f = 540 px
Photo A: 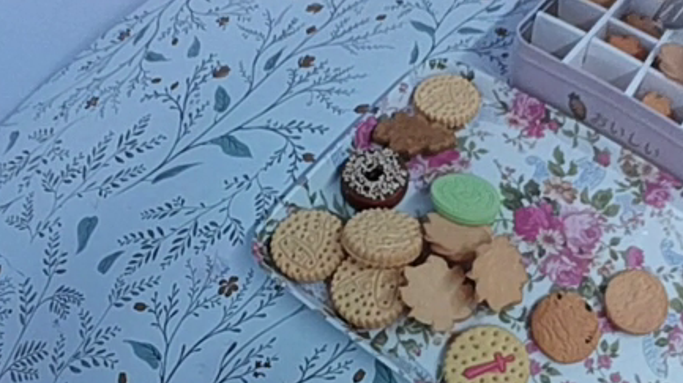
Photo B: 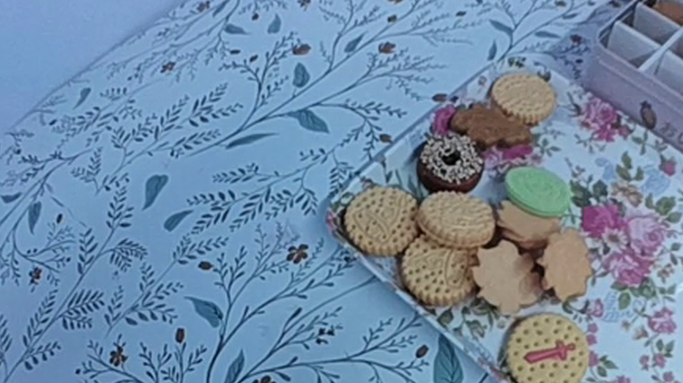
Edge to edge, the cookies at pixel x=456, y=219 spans 4.6 centimeters.
